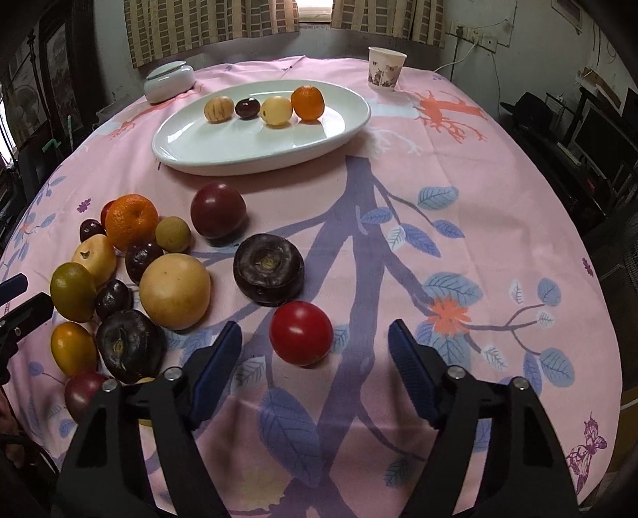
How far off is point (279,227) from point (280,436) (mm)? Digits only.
135
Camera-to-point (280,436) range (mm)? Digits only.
97
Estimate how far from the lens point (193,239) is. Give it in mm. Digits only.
169
